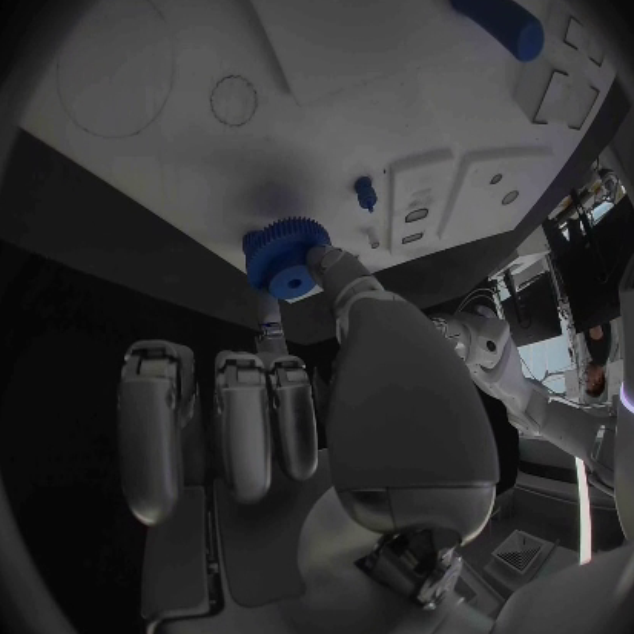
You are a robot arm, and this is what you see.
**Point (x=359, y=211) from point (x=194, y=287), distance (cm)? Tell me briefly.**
Point (x=359, y=211) and point (x=194, y=287) sit about 19.6 centimeters from each other.

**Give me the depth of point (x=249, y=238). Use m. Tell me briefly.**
Point (x=249, y=238) has a depth from the camera of 0.164 meters.

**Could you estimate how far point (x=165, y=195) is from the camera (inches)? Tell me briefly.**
The range from the camera to point (x=165, y=195) is 4.2 inches.

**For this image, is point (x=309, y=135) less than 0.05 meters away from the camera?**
No

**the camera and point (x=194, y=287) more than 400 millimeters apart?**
No

